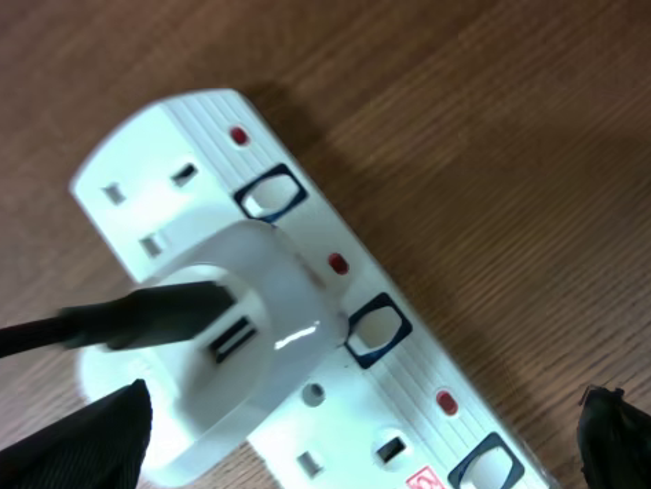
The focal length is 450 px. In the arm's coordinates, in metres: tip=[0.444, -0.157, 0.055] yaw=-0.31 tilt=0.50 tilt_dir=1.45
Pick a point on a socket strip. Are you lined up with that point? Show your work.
Socket strip: at (387, 427)
Going straight down, the gripper lands at: (379, 371)
Gap right in the picture ≈ 0.002 m
Gap up in the picture ≈ -0.017 m
Picture right, in the arm's axes = (cos(yaw), sin(yaw)) = (cos(-0.31), sin(-0.31)) = (0.952, -0.305)
Picture up, in the arm's axes = (-sin(yaw), cos(yaw)) = (0.305, 0.952)
Move = gap right × picture right + gap up × picture up = 0.002 × (0.952, -0.305) + (-0.017) × (0.305, 0.952) = (-0.003, -0.017) m
Target = tip + move = (0.444, -0.157) + (-0.003, -0.017) = (0.441, -0.174) m
Distance to move = √((-0.003)² + (-0.017)²) = 0.017 m
Lined up (within 0.02 m)? 0.017 < 0.02, so yes
